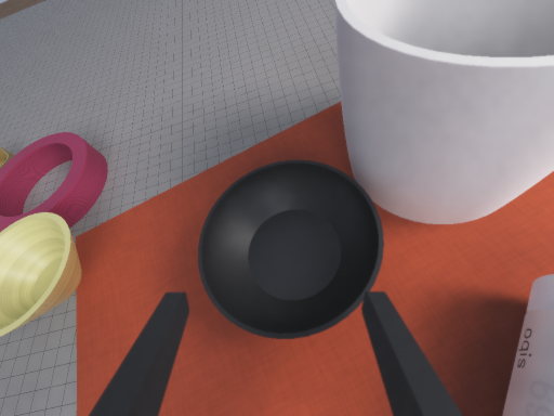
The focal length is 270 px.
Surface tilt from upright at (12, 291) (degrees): 37°
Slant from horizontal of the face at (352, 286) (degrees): 52°
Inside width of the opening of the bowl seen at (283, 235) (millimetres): 93mm
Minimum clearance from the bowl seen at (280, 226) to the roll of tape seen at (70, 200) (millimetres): 136mm
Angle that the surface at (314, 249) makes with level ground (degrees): 0°
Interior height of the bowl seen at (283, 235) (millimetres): 25mm
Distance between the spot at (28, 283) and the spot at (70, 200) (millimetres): 66mm
